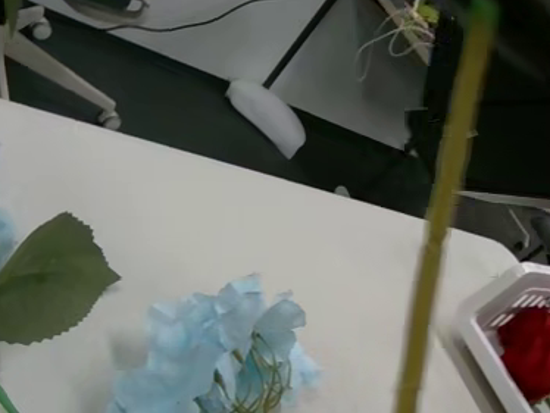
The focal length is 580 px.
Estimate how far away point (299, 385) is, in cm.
46.3
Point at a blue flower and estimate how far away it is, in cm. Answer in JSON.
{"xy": [200, 368], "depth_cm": 31.7}
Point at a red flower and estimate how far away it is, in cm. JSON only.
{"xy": [538, 352], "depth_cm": 63.1}
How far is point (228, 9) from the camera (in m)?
2.052
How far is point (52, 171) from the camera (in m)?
0.432
